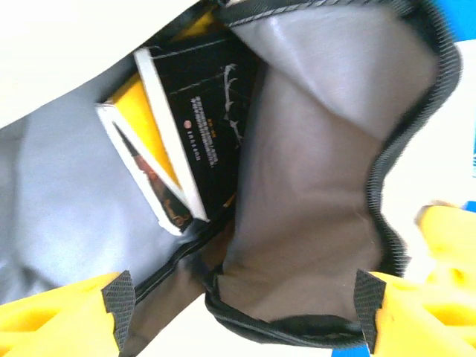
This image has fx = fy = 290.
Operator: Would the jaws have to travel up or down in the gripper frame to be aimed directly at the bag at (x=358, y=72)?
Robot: Up
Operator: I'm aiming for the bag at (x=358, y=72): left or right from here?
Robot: Right
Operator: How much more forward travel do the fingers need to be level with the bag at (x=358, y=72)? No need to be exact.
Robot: About 10 centimeters
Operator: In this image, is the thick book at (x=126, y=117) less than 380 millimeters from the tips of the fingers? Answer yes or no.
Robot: Yes
